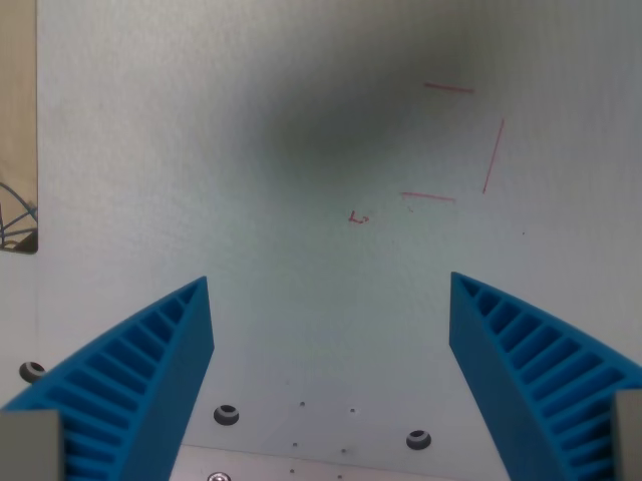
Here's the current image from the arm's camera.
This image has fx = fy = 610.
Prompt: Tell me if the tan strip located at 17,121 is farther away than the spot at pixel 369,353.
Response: no

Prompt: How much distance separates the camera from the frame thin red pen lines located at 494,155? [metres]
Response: 0.399 m.

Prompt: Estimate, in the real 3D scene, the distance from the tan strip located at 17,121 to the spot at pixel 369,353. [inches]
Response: Approximately 11.3 in.

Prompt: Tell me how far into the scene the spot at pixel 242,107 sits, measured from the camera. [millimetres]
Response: Looks like 383 mm.

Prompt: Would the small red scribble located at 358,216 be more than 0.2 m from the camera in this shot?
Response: yes

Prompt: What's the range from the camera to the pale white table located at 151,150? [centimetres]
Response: It's roughly 39.4 cm from the lens.

